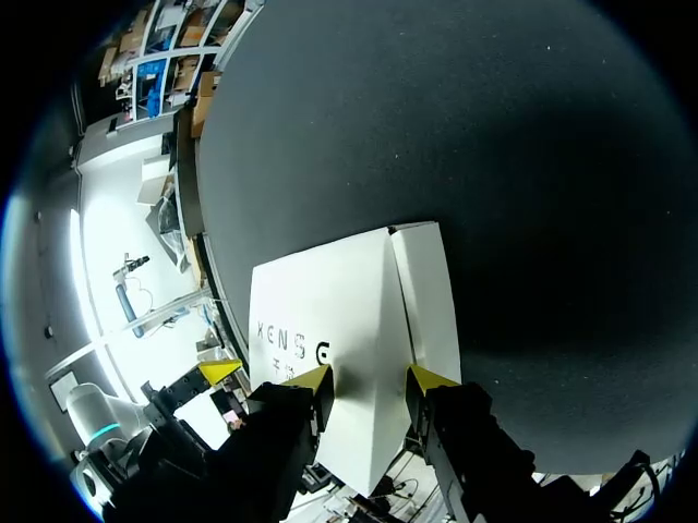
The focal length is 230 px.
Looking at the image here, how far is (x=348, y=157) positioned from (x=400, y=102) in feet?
0.182

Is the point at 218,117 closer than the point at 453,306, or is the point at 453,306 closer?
the point at 453,306

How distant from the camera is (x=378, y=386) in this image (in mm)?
100

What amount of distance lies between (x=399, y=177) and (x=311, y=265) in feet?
0.252

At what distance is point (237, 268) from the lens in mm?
431

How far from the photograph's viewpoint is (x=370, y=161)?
0.136 meters

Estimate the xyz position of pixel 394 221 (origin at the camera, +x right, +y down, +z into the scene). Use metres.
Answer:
(0.018, -0.035, 0.139)

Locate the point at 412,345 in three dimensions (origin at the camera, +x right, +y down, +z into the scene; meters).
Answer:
(0.024, 0.034, 0.112)

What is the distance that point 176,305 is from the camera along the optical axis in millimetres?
1110

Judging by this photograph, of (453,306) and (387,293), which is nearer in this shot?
(387,293)

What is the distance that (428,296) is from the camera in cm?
11.0

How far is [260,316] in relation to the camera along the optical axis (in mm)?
200

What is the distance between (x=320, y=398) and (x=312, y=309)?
2.53 inches

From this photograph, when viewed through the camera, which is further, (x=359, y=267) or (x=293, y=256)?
(x=293, y=256)

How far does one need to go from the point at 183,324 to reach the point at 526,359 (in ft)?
10.517

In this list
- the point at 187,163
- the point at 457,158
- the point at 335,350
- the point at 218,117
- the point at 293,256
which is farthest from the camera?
the point at 187,163

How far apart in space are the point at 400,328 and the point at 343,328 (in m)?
0.030

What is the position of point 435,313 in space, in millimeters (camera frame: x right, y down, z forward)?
(36, 18, 114)

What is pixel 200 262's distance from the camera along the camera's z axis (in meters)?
1.101

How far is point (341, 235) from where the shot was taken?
0.176m

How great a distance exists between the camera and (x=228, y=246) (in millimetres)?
442

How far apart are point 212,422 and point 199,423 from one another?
22.2 centimetres

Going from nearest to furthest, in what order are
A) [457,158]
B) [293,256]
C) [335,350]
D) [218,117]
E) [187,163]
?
1. [457,158]
2. [335,350]
3. [293,256]
4. [218,117]
5. [187,163]
